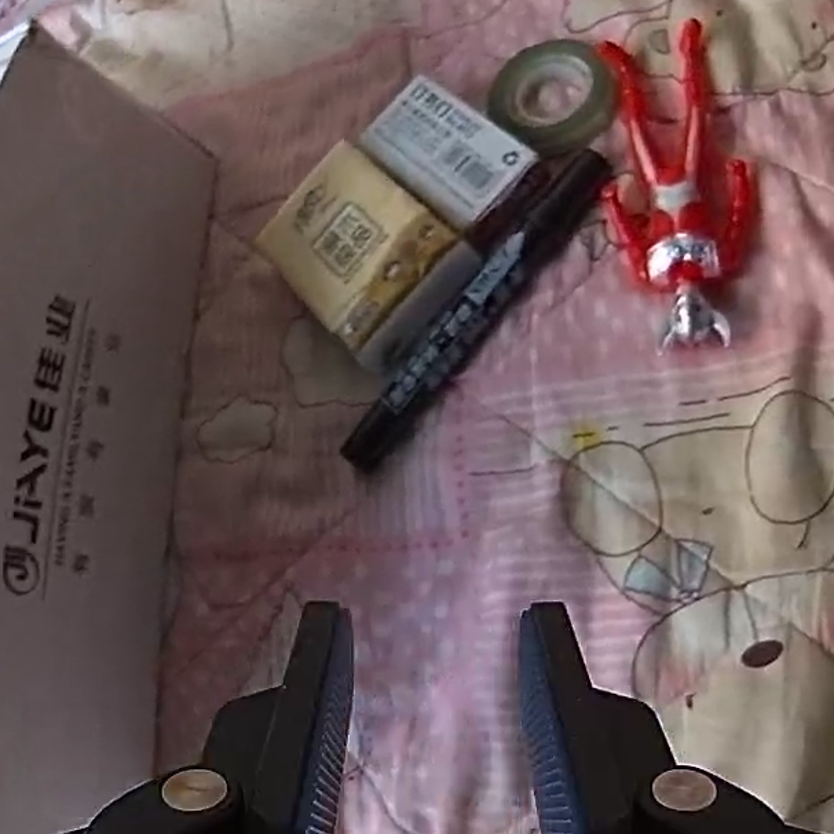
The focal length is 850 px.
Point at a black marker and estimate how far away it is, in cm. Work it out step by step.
Location: (536, 238)
Endpoints: (351, 462), (601, 157)
Size in the image = √((601 − 351)² + (462 − 157)²) = 394 px
True size ≈ 13.4 cm
Distance = focal length × true size / size in the image = 850 × 13.4 / 394 = 28.9 cm
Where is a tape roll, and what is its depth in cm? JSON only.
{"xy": [551, 95], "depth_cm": 30.0}
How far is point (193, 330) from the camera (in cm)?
35.6
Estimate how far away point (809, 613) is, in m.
0.21
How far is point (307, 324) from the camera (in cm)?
32.3
